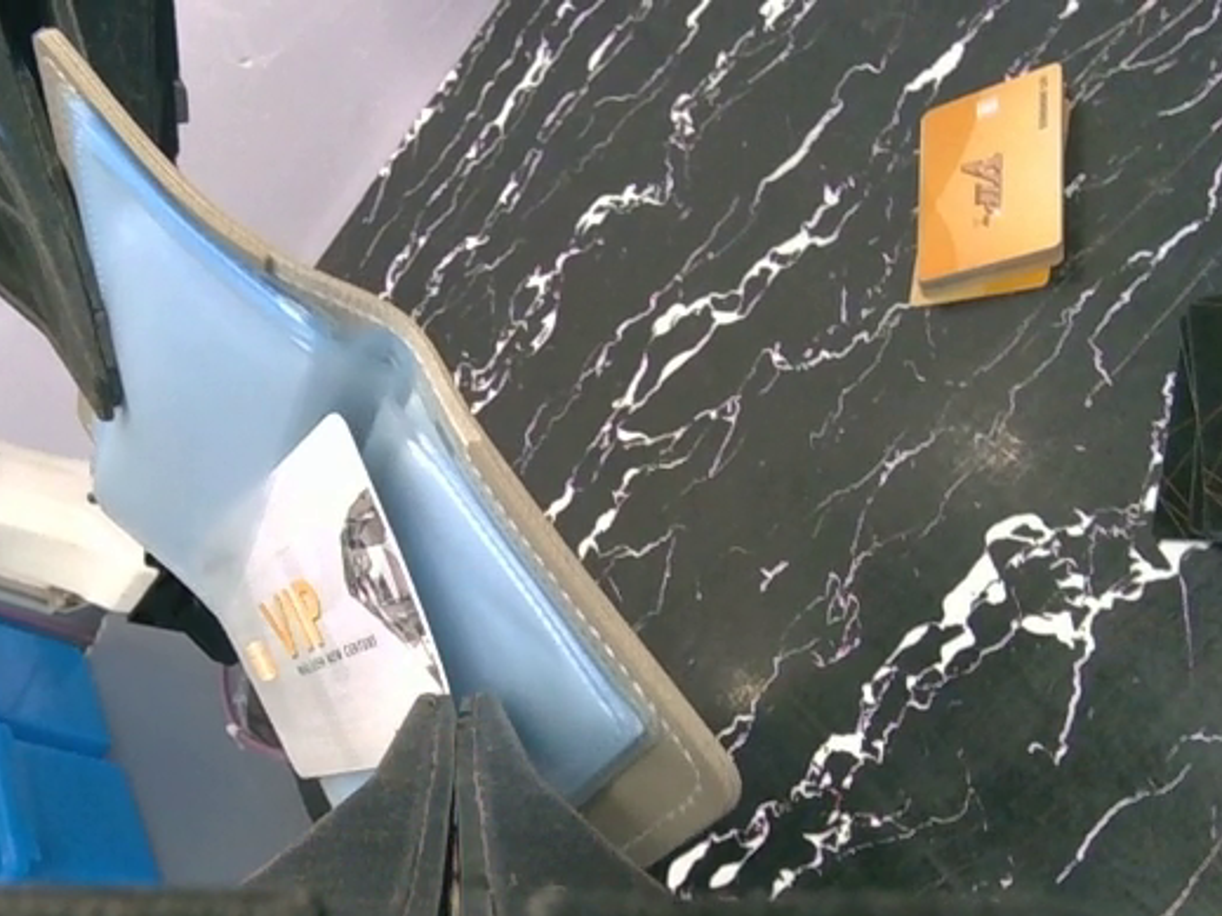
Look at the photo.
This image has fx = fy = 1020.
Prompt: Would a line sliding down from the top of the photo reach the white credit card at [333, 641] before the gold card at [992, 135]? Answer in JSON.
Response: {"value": "no"}

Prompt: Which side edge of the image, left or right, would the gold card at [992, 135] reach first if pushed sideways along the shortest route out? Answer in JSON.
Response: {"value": "right"}

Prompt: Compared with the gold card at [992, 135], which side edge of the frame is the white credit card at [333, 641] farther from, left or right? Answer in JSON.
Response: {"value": "right"}

